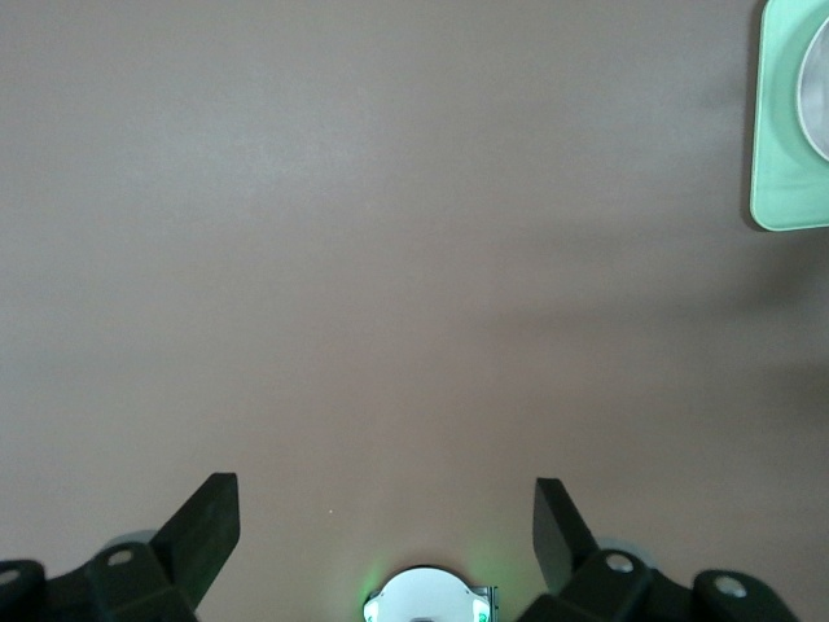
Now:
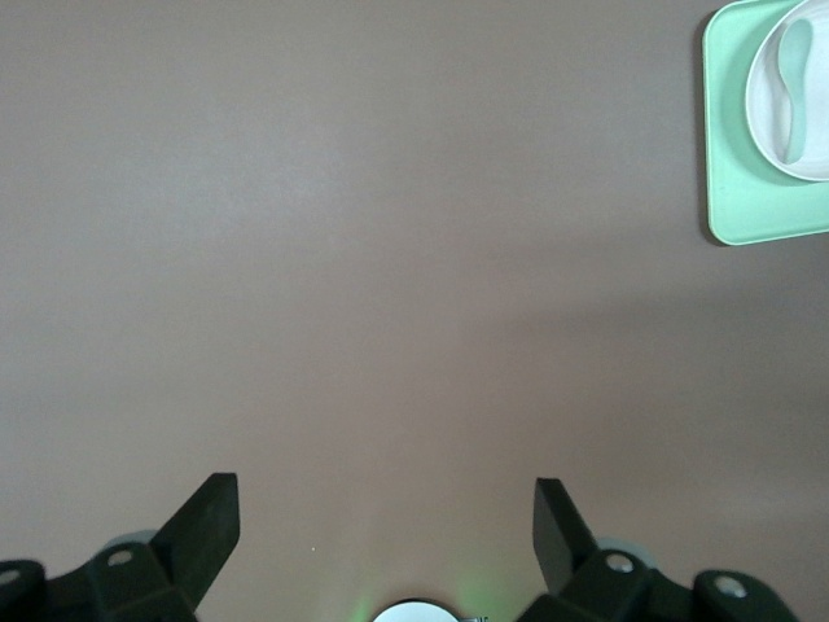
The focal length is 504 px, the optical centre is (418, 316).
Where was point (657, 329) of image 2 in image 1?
[687, 312]
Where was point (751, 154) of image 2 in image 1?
[797, 142]
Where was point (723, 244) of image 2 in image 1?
[763, 229]
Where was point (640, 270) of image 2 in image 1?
[675, 250]
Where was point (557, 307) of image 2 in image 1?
[589, 284]
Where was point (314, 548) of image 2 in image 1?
[329, 510]
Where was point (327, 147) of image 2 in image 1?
[367, 106]
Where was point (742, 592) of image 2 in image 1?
on the gripper
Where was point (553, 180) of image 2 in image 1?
[595, 154]
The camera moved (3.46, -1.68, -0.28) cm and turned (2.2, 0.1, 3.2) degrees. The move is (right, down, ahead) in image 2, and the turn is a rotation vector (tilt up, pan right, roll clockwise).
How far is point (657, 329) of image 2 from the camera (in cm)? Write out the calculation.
Same point in image 1: (687, 312)
Lens distortion: small
Without the rotation = (687, 312) rotated by (-2.2, -0.1, -3.2) degrees = (686, 316)
Disparity in x = 686 - 657 = 29 px
Pixels from centre = 686 - 418 = 268 px
Depth = (focal length * move right - pixels from centre * move ahead) / disparity = (504 * 3.46 - 268 * (-0.28)) / 29 = (1743.84 - (-75.04)) / 29 = 1818.88 / 29 = 62.7 cm
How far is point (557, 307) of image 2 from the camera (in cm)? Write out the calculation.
Same point in image 1: (589, 284)
Lens distortion: small
Without the rotation = (589, 284) rotated by (-2.2, -0.1, -3.2) degrees = (586, 294)
Disparity in x = 586 - 557 = 29 px
Pixels from centre = 586 - 418 = 168 px
Depth = (focal length * move right - pixels from centre * move ahead) / disparity = (504 * 3.46 - 168 * (-0.28)) / 29 = (1743.84 - (-47.04)) / 29 = 1790.88 / 29 = 61.8 cm
